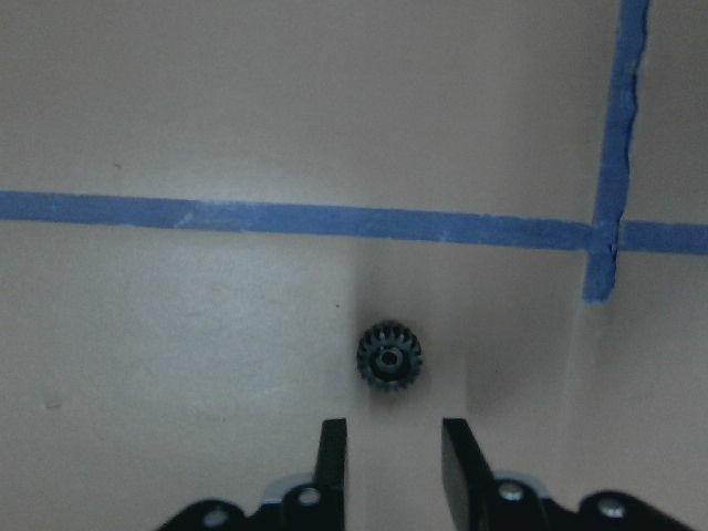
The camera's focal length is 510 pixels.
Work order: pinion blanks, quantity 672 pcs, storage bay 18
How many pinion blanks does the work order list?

The work order lists 672 pcs.

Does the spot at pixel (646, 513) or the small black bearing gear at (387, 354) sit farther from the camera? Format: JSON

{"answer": "small black bearing gear at (387, 354)"}

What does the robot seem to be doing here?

Reaching to pick up a gear

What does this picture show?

It shows a black gripper with its fingers open near a small dark gear on a light surface marked with blue tape.

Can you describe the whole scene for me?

A small black gear sits on a plain, pale surface, just ahead of the two open black fingers of a gripper. Strips of blue tape run across the surface and cross near the right side. The lighting is rather dim, and there is little else around.

